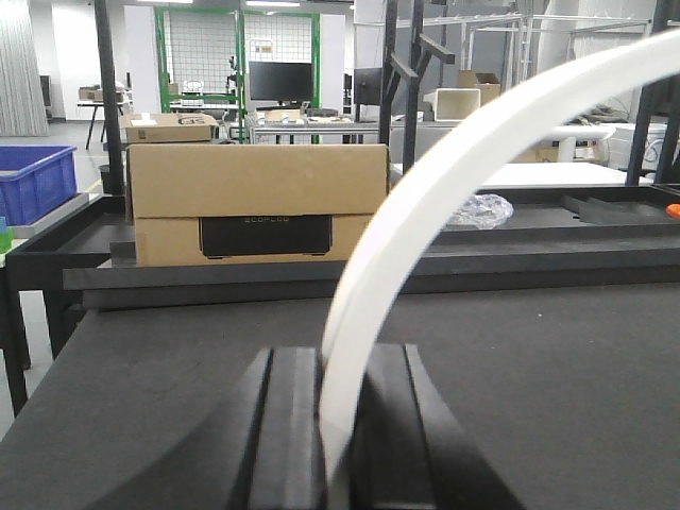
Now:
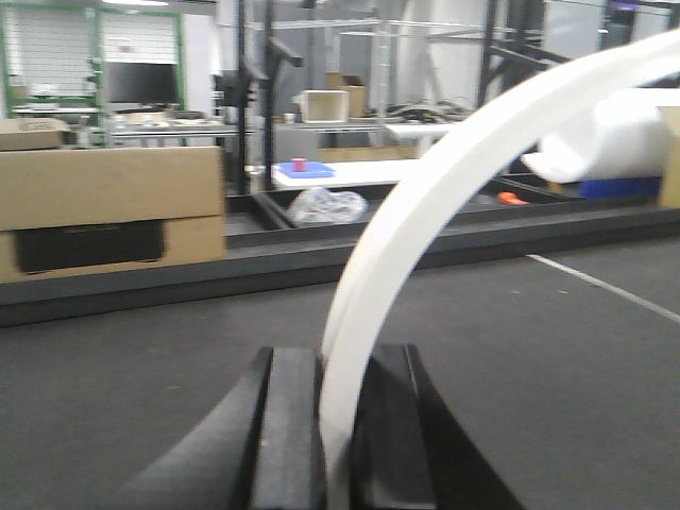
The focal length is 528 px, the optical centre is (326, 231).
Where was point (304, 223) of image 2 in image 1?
[447, 225]
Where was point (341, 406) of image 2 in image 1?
moved
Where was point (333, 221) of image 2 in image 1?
[476, 225]
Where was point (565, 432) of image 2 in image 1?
out of view
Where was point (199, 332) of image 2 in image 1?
hidden
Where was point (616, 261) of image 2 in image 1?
out of view
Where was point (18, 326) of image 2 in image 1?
[198, 305]
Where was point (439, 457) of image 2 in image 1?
on the gripper
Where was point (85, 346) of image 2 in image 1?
[259, 330]
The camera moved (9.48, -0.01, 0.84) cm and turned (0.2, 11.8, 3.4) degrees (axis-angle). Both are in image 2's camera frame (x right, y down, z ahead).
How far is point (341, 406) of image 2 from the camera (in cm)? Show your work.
In image 1: it moved, so can't triangulate
Depth by eye ≈ 9.8 cm
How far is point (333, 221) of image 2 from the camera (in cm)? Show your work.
In image 1: (476, 225)
Lens distortion: small
Corrected for the turn = (476, 225) rotated by (-0.2, -11.8, -3.4) degrees = (363, 222)
Shift in x = 363 − 333 = 30 px
Pixels from centre = 363 − 326 = 37 px
Depth = (focal length × move right − pixels from centre × move ahead) ÷ shift = (528 × 9.48 − 37 × 0.84) ÷ 30 = (5005.44 − 31.08) ÷ 30 = 4974.36 ÷ 30 = 165.8 cm
